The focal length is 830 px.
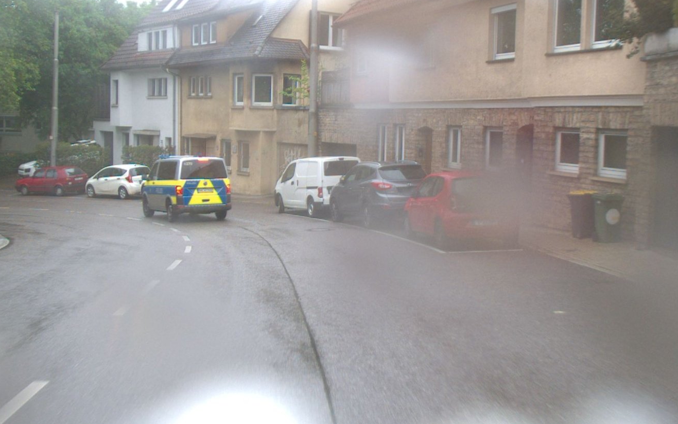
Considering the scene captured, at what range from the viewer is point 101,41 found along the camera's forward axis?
52.4 meters

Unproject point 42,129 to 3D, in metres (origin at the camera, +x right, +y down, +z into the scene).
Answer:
(-19.29, -5.11, 53.51)

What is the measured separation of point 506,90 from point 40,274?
13197 mm

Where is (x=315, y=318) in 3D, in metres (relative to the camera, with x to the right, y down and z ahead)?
(-0.25, 1.07, 8.84)

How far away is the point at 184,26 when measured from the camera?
42.1 meters

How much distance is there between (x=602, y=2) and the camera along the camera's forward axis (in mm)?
17697

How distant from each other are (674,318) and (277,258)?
7.72m

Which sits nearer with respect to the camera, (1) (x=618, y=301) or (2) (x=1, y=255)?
(1) (x=618, y=301)

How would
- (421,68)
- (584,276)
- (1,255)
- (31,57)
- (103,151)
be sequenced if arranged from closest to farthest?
(584,276), (1,255), (421,68), (103,151), (31,57)

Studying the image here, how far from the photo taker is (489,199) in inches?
656

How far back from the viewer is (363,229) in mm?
21197

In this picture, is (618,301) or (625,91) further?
(625,91)

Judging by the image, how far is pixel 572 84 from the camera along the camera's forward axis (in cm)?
1810

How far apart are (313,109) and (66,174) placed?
15.0m

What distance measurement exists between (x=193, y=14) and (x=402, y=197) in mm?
25213

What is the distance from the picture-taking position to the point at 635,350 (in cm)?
733

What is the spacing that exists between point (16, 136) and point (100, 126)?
14327 millimetres

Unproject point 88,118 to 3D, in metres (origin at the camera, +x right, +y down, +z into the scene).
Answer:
(-16.85, -5.97, 55.39)

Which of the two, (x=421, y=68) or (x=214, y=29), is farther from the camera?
(x=214, y=29)

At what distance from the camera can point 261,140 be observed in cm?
3653

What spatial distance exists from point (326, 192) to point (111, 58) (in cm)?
2779

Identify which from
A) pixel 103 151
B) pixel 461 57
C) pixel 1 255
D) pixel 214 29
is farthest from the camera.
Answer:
pixel 103 151

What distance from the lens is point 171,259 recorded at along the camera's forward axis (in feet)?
49.2
